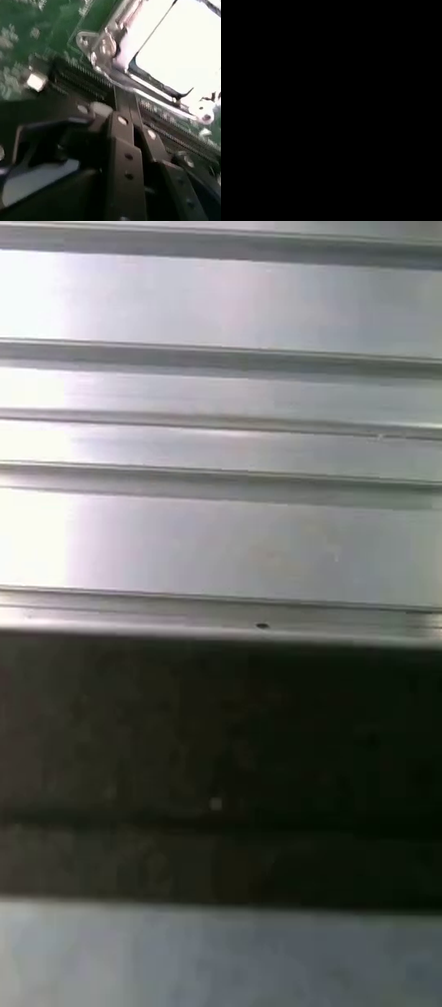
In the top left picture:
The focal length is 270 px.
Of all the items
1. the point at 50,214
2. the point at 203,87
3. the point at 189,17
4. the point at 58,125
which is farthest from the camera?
the point at 203,87

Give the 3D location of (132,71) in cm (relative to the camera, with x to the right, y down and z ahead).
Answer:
(1.3, -2.2, 15.5)

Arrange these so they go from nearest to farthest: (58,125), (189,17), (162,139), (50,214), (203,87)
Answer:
(50,214) < (58,125) < (189,17) < (203,87) < (162,139)

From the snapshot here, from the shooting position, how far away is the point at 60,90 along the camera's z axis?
6.46 inches

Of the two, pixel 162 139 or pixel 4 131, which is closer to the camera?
pixel 4 131

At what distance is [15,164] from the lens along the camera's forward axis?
0.073m

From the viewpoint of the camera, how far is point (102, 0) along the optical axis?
0.459 ft

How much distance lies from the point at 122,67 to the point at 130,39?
0.053 ft

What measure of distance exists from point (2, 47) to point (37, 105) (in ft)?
0.233

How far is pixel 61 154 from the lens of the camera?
108mm

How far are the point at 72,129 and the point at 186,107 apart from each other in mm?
89

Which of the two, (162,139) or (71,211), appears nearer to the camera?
(71,211)

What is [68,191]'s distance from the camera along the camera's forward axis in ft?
0.246

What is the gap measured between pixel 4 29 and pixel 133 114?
0.283 ft

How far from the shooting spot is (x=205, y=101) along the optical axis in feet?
0.547

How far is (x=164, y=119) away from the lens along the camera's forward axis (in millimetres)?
178

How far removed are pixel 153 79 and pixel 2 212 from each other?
11.6cm

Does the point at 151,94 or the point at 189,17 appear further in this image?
the point at 151,94

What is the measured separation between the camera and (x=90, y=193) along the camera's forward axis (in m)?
0.077

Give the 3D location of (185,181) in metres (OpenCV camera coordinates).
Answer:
(0.026, 0.025, 0.093)

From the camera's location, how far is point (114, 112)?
12.3 cm

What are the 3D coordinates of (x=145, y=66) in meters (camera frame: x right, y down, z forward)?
(0.019, -0.025, 0.151)

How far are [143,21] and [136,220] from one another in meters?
0.104
